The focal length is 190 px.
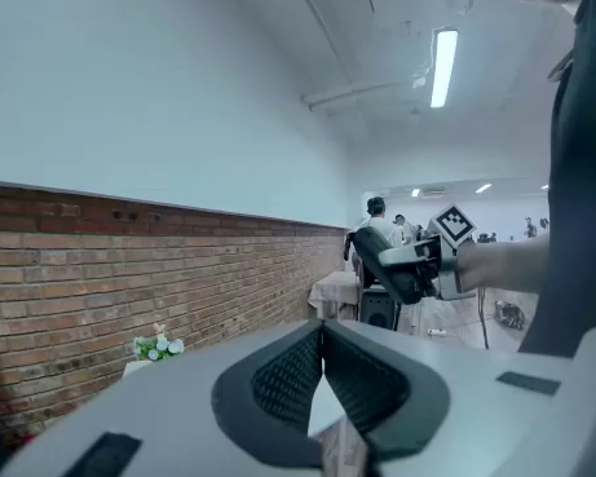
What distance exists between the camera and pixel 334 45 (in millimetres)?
1475

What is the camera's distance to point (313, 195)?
2095 mm

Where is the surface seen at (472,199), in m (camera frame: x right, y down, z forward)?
(4.043, -0.859, 3.465)

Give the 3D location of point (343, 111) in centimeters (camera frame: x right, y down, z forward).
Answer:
(65.8, -191.8, 254.6)

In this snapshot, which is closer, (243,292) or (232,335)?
(232,335)

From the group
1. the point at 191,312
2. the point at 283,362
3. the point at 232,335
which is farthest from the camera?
the point at 232,335

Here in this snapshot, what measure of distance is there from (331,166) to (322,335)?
281.6 centimetres

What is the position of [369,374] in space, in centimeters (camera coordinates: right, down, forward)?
(2.9, 5.9, 7.1)

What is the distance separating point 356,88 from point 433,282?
2.250m

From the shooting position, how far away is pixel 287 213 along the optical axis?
1632 millimetres

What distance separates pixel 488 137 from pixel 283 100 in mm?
3456

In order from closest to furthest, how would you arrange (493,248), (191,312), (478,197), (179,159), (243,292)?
(493,248)
(179,159)
(191,312)
(243,292)
(478,197)

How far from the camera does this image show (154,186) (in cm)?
71.8

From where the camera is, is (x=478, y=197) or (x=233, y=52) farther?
(x=478, y=197)

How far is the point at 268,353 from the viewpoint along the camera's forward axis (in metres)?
0.077

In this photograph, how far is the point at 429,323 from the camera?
2.266m

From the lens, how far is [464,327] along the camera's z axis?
197.3cm

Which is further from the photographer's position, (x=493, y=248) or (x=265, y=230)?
(x=265, y=230)

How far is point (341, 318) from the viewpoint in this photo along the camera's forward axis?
2783mm

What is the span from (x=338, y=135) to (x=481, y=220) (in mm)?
3812

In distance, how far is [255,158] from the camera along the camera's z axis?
1277mm

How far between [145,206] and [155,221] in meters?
0.089

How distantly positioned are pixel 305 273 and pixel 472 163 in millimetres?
3239
